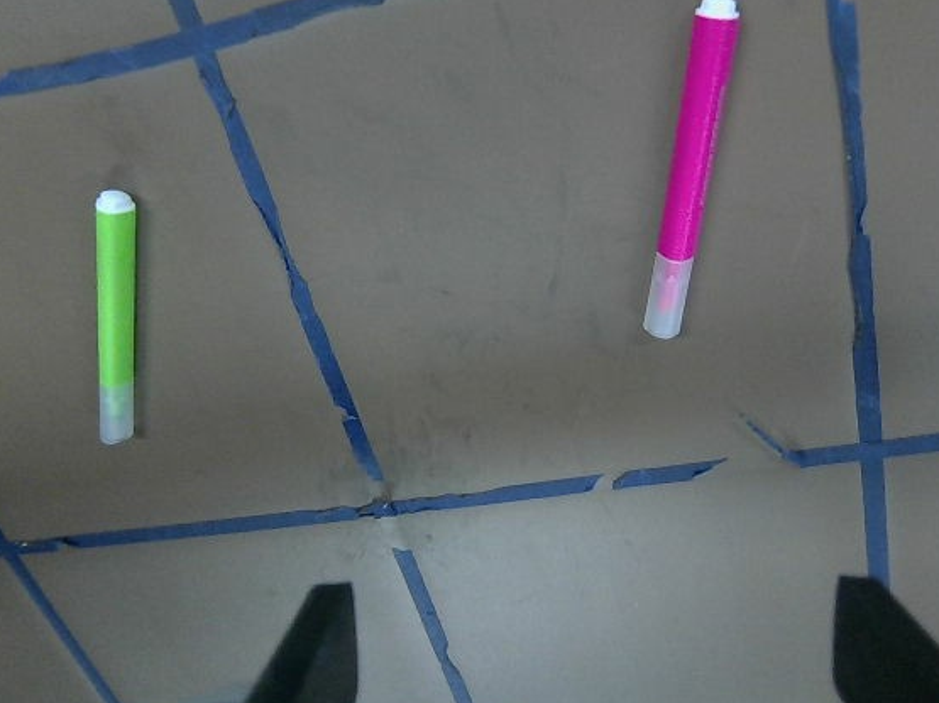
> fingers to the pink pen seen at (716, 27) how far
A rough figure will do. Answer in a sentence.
The pink pen is located 0.20 metres from the end effector's fingertips.
